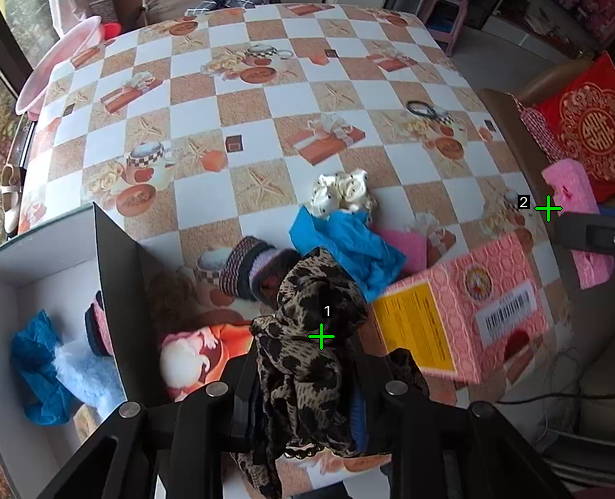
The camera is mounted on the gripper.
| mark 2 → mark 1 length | 76.9 cm |
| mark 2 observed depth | 54.7 cm |
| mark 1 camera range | 8.5 cm |
